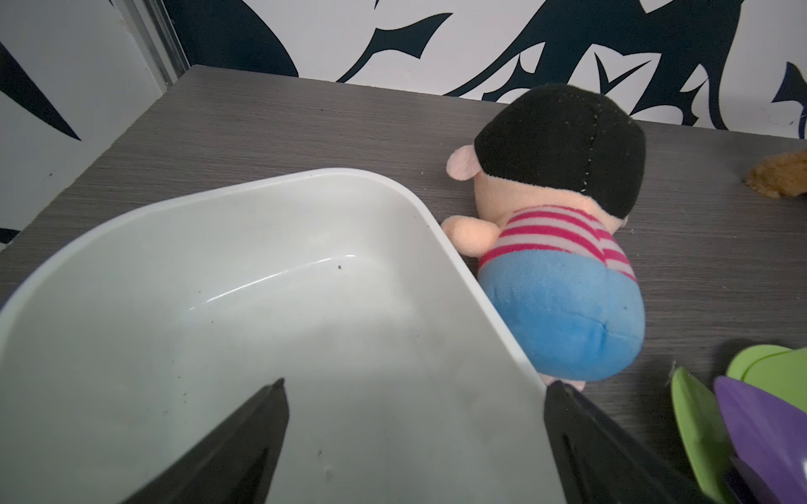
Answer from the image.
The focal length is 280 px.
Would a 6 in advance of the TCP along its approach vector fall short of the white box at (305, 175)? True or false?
False.
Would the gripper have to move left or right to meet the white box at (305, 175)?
Left.
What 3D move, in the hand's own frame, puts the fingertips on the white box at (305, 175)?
2.2 in left / 2.0 in up / 3.4 in forward.
